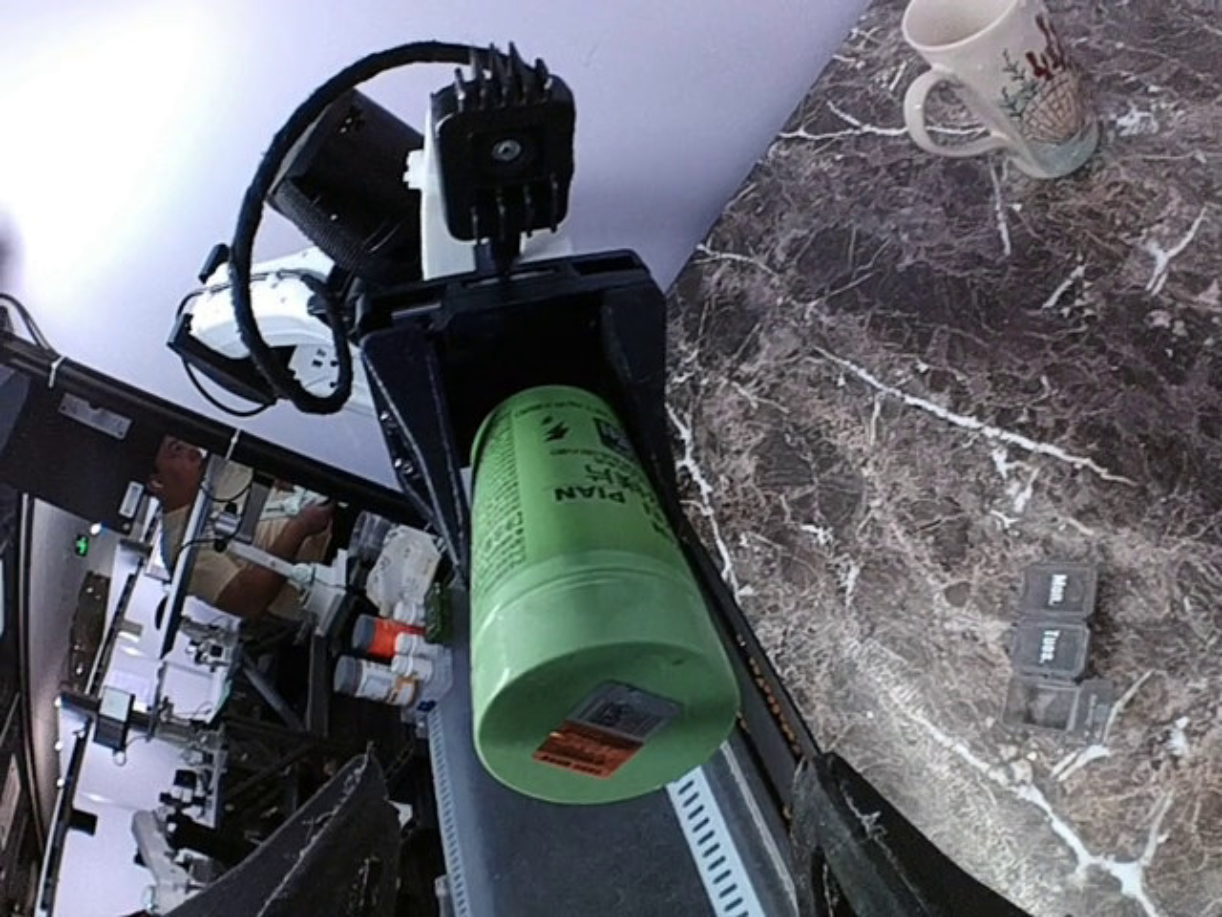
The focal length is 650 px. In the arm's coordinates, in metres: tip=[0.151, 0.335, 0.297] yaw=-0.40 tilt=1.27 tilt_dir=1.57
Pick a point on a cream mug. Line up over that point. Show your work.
Cream mug: at (999, 52)
Spot straight below the gripper: (1061, 779)
Offset right in the image ≈ 0.161 m, after correcting for the viewing angle (in raw pixels, the point is left of the landing spot)
Offset up in the image ≈ 0.334 m
Image right, in the arm's axes = (cos(yaw), sin(yaw)) = (cos(-0.40), sin(-0.40)) = (0.921, -0.389)
Image up, in the arm's axes = (-sin(yaw), cos(yaw)) = (0.389, 0.921)
Move = offset right * image right + offset up * image up = 0.161 * (0.921, -0.389) + 0.334 * (0.389, 0.921) = (0.278, 0.245) m
New position = tip + move = (0.151, 0.335) + (0.278, 0.245) = (0.429, 0.580) m
Distance to move = sqrt(0.278^2 + 0.245^2) = 0.371 m
Lined up before the move (within 0.02 m)? 0.371 >= 0.02, so no
